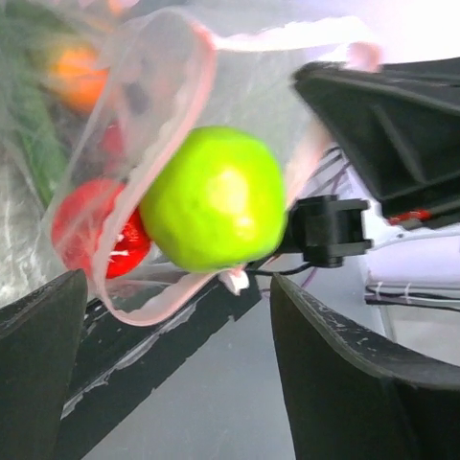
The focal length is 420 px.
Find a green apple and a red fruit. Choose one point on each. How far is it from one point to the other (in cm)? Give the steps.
Green apple: at (215, 200), depth ≈ 18.9 cm
Red fruit: at (76, 230), depth ≈ 22.3 cm
Offset in the image plane ≈ 7.4 cm
Depth offset = 22.3 − 18.9 = 3.4 cm
Distance = √(offset in the image plane² + depth offset²) = √(7.4² + 3.4²) = 8.1 cm
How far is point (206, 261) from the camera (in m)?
0.202
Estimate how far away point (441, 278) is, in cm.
75.0
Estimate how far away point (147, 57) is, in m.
0.168
